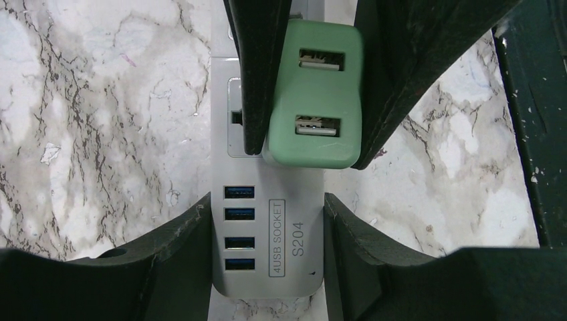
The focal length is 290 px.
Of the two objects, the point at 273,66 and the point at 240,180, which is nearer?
the point at 273,66

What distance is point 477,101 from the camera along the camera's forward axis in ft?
0.604

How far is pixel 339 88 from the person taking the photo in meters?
0.076

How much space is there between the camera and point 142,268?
63 mm

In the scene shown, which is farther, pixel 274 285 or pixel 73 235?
pixel 73 235

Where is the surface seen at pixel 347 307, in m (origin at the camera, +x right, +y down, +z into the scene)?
(0.019, 0.045, 0.089)

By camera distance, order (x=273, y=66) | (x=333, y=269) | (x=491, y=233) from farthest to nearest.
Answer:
(x=491, y=233)
(x=333, y=269)
(x=273, y=66)

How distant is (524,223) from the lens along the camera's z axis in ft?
0.585

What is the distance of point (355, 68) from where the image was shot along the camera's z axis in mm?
77

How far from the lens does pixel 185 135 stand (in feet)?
0.532

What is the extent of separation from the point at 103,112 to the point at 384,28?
0.153 meters

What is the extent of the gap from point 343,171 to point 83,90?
15.3 cm

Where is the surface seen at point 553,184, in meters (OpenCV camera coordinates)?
(0.172, 0.014, 0.184)

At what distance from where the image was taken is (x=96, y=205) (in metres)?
0.153

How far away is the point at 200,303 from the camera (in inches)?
4.20

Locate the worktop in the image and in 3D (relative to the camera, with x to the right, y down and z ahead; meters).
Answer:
(100,134), at (-0.102, -0.016, 0.157)

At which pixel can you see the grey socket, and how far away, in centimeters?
(297, 247), 12.3 centimeters

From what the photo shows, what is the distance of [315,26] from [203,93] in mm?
106

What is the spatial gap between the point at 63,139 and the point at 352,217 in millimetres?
157
